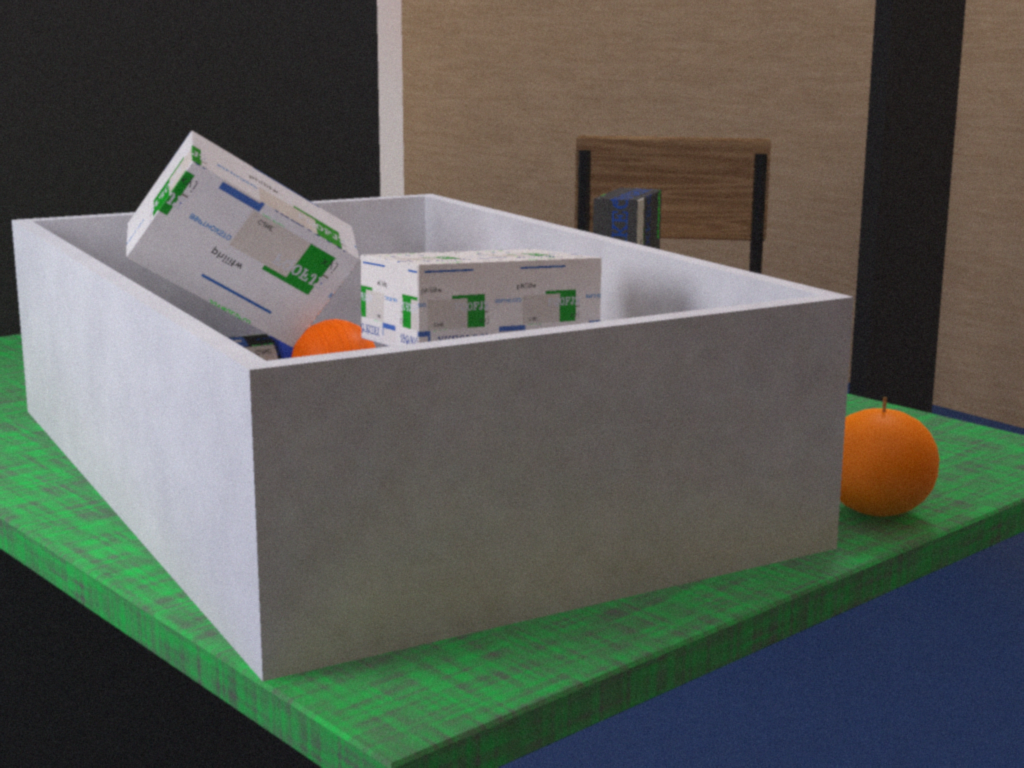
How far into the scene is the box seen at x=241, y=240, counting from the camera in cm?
117.5

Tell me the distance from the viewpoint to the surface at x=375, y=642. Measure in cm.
77.9

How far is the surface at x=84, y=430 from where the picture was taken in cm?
106.0

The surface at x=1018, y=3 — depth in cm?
376.3

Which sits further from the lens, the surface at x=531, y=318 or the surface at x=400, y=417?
surface at x=531, y=318

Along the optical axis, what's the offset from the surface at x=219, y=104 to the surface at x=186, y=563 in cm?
-81.0

